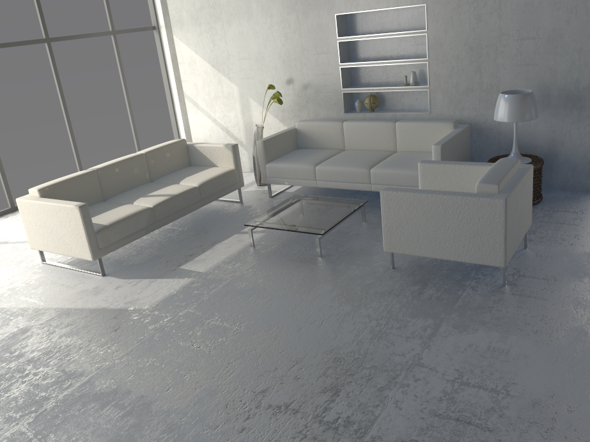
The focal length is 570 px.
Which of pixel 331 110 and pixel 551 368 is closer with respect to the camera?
pixel 551 368

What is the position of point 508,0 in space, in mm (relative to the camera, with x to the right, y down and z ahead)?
(1778, -1839, 4683)

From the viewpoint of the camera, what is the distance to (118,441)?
2.59 meters

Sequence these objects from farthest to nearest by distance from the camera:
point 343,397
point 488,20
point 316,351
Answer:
point 488,20 > point 316,351 > point 343,397

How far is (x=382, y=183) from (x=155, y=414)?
9.65 ft

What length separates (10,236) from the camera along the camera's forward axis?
18.3ft

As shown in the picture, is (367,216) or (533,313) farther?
(367,216)

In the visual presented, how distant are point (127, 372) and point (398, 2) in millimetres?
3970

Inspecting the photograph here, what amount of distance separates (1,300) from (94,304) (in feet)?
2.65

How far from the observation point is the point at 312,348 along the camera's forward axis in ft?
10.2

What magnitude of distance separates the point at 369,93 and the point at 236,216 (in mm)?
1933

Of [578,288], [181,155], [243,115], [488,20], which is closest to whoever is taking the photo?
[578,288]

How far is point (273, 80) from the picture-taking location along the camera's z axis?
6222 mm

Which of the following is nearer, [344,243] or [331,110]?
[344,243]

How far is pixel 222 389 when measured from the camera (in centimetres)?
286

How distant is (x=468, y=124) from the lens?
5.23m

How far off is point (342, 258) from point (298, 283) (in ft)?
1.53

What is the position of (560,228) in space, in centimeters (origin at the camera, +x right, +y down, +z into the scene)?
(199, 6, 421)

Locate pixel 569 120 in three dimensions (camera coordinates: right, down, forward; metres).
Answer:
(2.32, -0.85, 4.75)

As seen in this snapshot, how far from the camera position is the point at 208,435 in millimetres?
2555

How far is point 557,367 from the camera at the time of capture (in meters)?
2.70

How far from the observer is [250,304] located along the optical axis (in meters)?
3.67

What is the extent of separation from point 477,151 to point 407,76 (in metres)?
1.04
